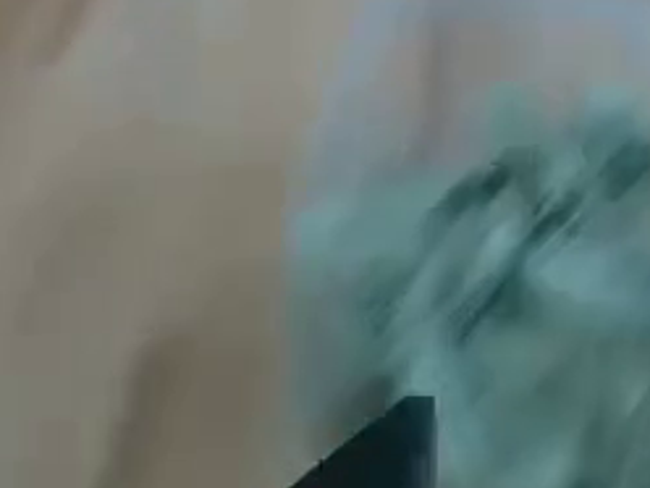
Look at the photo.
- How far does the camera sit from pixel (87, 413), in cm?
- Roughly 20.1cm.
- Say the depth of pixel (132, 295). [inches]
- Looks like 8.5in.
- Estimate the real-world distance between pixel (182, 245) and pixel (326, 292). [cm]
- 6.3cm
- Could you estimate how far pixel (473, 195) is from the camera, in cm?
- I'd estimate 17.6cm.
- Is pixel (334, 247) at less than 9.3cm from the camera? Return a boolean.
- false
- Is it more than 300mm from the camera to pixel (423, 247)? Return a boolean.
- false
